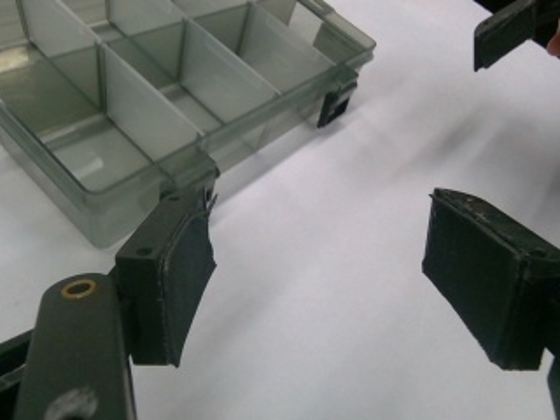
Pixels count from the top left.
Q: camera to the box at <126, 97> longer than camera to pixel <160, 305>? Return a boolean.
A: true
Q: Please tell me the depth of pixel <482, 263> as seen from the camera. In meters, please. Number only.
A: 0.068
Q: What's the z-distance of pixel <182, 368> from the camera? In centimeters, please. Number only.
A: 13.8
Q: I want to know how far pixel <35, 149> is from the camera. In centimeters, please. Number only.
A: 12.4
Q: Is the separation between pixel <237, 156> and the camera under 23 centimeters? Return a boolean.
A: true
